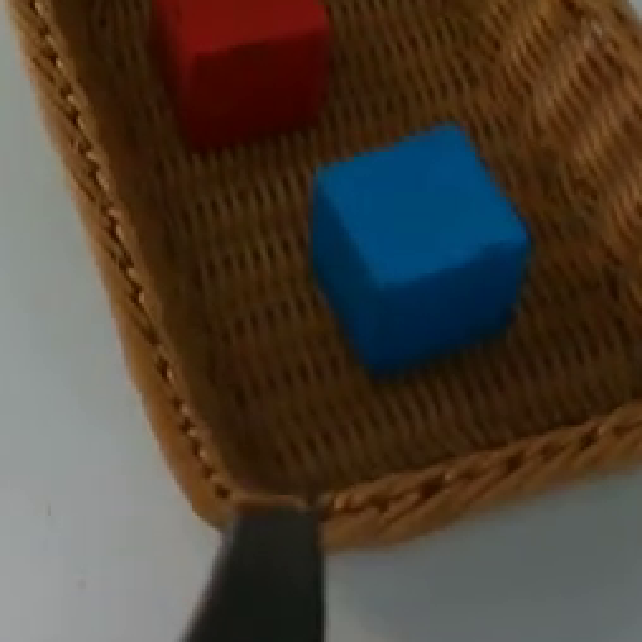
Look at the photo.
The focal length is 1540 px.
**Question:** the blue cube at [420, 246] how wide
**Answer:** 6.7 centimeters

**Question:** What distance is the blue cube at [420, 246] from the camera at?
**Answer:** 45.4 centimeters

